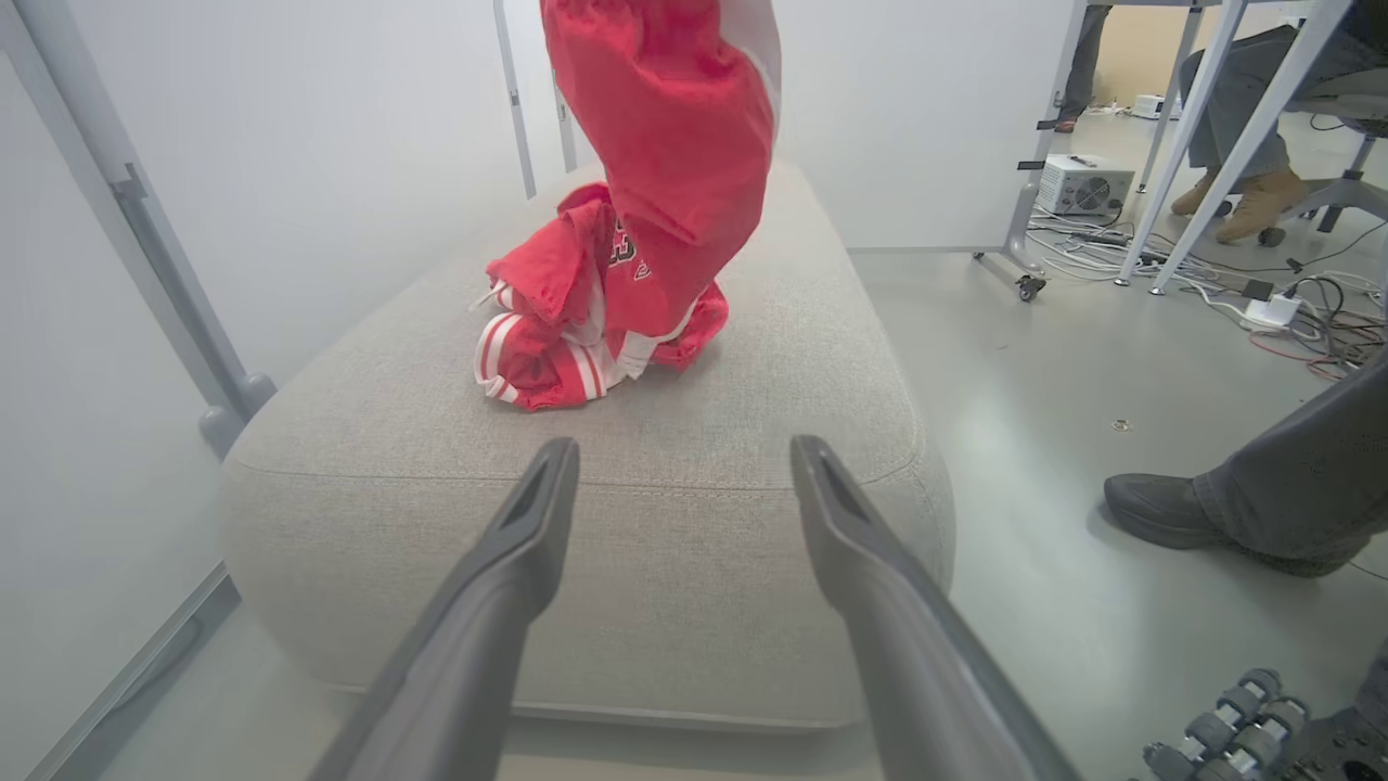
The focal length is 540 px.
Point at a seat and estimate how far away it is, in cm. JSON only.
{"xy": [651, 522], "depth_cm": 32.8}
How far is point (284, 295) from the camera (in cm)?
71.7
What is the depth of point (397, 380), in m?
0.400
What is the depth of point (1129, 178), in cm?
180.7
